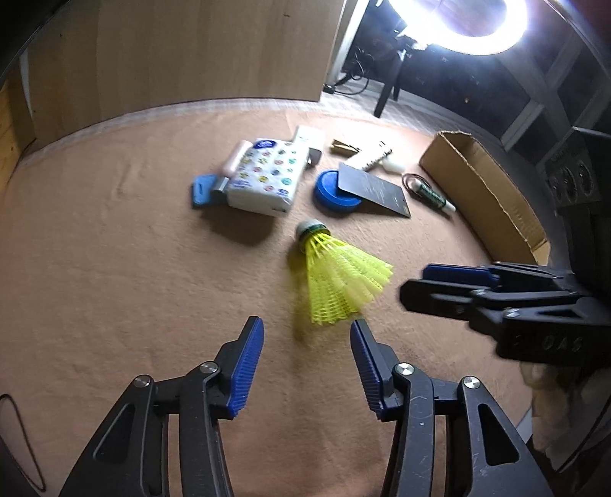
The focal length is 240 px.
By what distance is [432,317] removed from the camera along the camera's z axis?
198 mm

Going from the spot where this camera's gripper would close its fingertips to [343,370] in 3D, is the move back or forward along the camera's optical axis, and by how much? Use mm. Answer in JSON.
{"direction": "forward", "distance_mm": 30}

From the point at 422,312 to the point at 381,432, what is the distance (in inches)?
4.26

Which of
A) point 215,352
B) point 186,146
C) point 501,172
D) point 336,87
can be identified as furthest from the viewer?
point 336,87

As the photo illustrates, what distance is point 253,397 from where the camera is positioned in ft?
0.457

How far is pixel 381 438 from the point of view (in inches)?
5.48

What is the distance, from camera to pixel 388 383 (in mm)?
65

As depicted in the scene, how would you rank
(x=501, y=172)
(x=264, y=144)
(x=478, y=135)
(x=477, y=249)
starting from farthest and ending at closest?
(x=478, y=135), (x=501, y=172), (x=477, y=249), (x=264, y=144)

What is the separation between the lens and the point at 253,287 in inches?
6.91

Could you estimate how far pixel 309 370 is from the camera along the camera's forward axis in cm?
15.7

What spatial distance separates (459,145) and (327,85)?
0.299 meters

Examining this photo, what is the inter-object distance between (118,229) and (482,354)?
0.388 metres

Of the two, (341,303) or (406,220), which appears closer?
(341,303)

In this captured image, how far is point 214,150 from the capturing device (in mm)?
235

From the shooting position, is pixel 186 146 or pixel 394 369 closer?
pixel 394 369

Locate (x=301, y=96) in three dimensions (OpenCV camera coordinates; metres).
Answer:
(-0.007, -0.275, 0.335)

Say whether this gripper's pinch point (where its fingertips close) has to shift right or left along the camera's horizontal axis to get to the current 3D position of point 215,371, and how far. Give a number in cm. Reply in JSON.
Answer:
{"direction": "left", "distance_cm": 3.2}

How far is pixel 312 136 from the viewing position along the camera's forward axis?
246 mm

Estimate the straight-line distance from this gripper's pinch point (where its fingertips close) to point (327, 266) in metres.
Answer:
0.047

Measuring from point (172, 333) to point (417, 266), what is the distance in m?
0.226

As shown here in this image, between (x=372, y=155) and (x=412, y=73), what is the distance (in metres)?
0.468

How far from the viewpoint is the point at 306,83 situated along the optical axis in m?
0.318

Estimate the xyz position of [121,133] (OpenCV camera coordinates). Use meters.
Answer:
(-0.260, -0.178, 0.224)

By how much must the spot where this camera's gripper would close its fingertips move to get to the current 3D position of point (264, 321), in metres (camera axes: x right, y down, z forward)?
(-0.029, 0.010, 0.035)

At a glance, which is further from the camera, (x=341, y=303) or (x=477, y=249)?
(x=477, y=249)

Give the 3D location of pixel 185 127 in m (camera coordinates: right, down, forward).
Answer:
(-0.157, -0.172, 0.248)

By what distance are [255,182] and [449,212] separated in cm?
24.4
